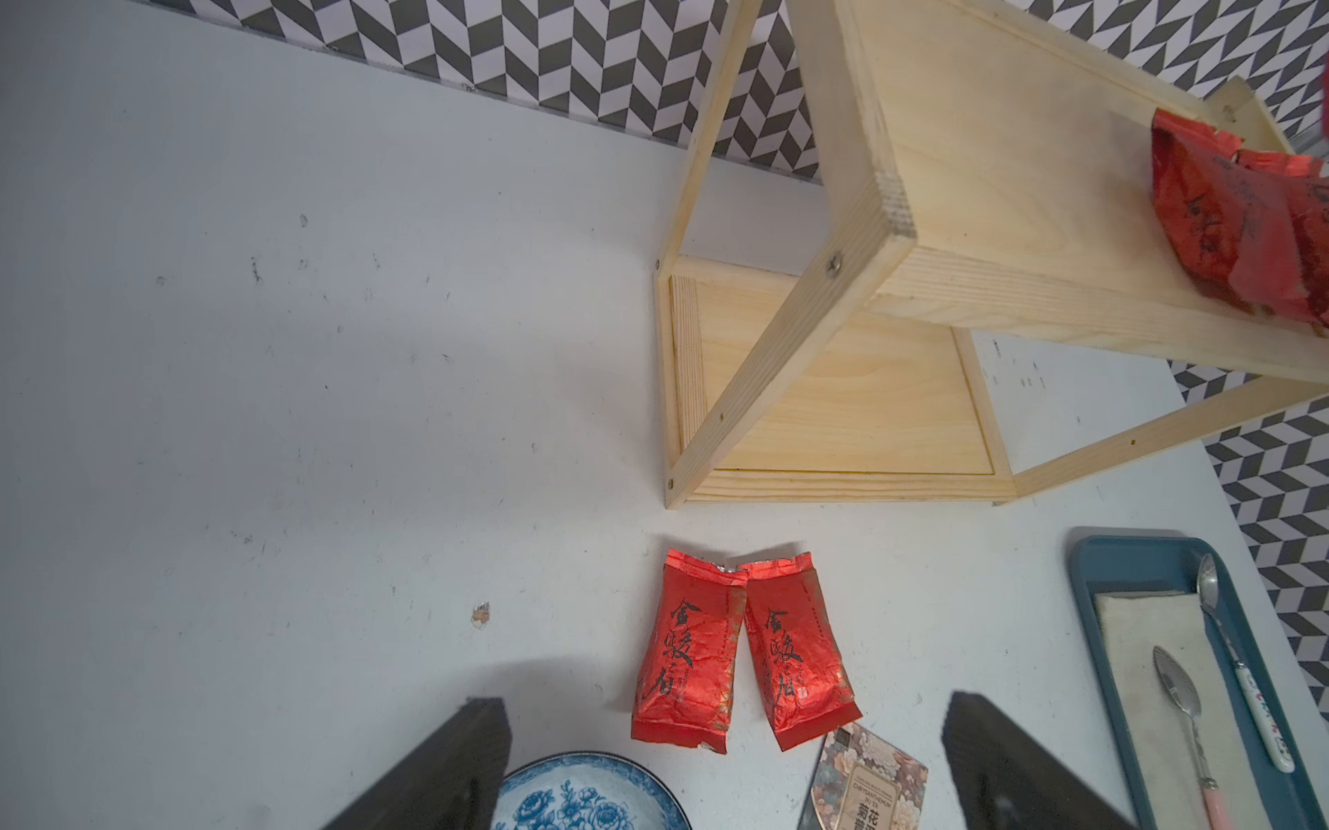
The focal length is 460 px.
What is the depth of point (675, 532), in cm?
31.2
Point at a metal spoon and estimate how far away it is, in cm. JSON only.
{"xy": [1206, 580], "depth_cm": 45.5}
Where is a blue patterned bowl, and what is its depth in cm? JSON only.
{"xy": [574, 790], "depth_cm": 23.4}
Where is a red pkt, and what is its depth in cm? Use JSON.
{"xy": [685, 681], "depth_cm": 26.0}
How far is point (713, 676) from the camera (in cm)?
26.5
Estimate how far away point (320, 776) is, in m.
0.217
